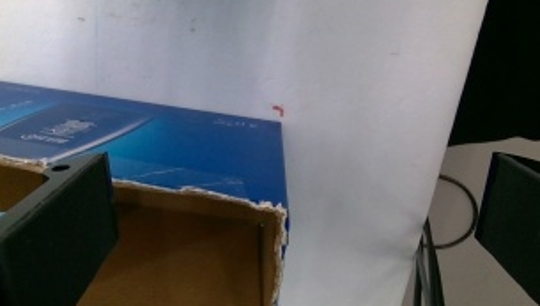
Quick one: depth of the box at 153,149? Report lengths in millimetres. Number only. Answer: 205
Identify the one closer to the camera: pixel 424,99 or pixel 455,232. Answer: pixel 424,99
Range to pixel 75,119? Report lengths in millimetres. Number only. Answer: 233
How far back from the lens is pixel 153,278? Report lengths in millimetres. Number only. Answer: 250
I want to know how far pixel 473,165 is from the camera. Report lengths in millimetres. Number only. Answer: 989
